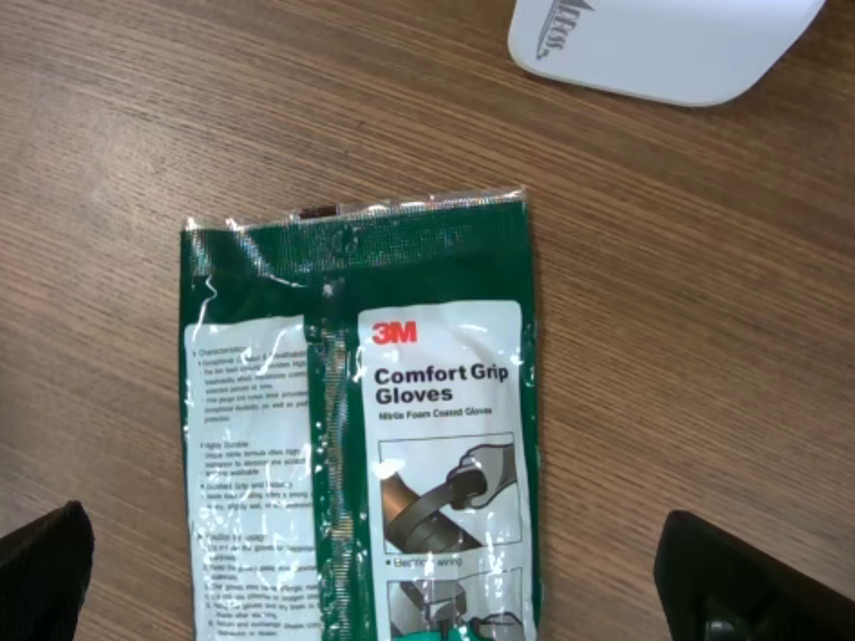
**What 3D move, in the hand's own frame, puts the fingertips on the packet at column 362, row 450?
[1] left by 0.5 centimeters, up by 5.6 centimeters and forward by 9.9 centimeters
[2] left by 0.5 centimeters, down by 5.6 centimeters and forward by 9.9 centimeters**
2

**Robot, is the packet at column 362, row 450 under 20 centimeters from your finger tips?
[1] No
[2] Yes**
2

